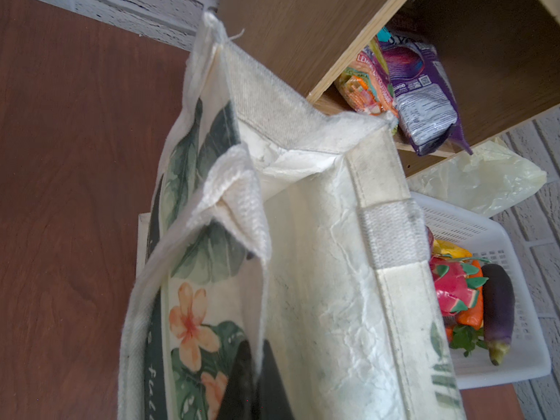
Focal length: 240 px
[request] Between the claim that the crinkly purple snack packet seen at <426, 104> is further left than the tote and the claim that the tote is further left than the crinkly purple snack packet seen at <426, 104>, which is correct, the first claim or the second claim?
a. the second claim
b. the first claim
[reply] a. the second claim
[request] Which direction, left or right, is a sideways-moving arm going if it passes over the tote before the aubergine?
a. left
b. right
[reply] b. right
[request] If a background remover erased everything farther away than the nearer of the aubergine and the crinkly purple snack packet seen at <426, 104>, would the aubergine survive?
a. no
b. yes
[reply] a. no
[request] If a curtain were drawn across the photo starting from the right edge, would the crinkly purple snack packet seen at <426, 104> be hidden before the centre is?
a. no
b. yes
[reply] b. yes
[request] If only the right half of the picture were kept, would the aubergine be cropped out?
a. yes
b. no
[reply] b. no
